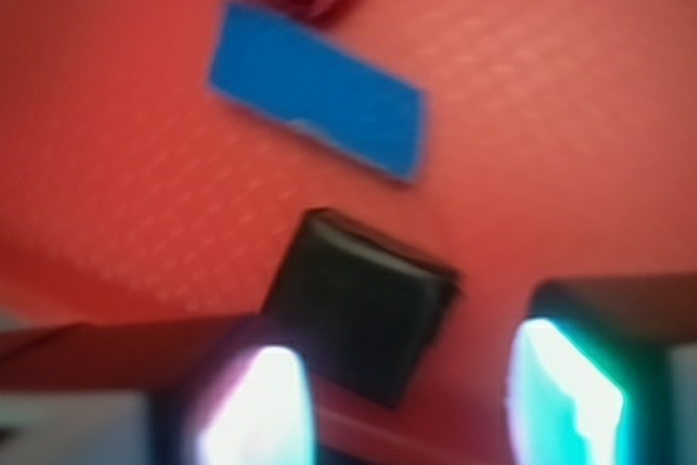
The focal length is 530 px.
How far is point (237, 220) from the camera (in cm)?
16.7
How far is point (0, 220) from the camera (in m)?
0.18
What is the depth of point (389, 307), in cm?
14.1
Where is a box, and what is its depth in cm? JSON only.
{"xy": [358, 302], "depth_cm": 14.3}
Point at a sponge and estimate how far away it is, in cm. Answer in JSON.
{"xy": [318, 110], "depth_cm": 14.5}
